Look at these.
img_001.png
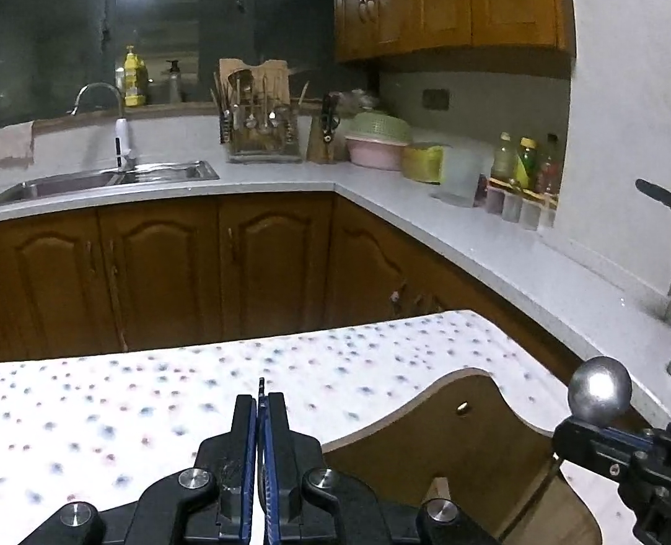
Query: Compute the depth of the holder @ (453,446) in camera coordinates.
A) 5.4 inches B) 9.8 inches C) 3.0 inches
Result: A
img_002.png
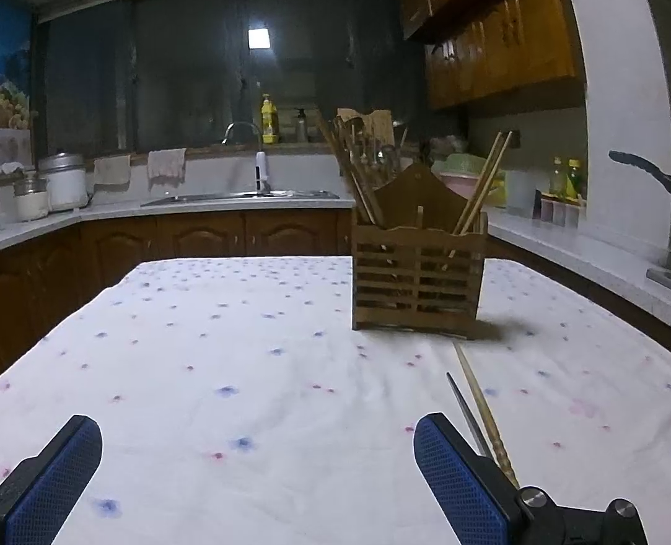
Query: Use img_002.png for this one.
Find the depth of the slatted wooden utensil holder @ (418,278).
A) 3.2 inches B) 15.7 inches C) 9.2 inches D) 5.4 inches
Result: B
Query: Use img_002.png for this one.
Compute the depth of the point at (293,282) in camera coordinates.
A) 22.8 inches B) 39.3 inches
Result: A
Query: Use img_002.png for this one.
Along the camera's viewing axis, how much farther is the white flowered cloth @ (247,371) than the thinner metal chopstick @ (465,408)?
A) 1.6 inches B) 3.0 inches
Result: A
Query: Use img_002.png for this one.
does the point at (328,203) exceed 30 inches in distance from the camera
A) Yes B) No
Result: A
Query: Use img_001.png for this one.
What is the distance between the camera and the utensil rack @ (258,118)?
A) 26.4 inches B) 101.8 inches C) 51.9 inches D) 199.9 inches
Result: C
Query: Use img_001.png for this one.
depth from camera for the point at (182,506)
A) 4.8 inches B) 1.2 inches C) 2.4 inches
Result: C
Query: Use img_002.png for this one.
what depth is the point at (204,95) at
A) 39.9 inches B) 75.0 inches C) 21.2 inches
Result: B
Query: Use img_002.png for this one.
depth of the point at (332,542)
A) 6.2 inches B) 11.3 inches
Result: A
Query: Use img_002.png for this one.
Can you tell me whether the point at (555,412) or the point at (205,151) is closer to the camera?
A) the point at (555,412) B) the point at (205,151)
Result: A
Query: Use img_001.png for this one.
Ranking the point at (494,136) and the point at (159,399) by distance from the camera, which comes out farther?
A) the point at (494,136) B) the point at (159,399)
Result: A
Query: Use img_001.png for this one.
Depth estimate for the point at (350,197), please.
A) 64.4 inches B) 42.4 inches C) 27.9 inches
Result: B
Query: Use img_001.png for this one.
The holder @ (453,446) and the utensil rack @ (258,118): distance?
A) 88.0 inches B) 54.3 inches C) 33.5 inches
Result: B
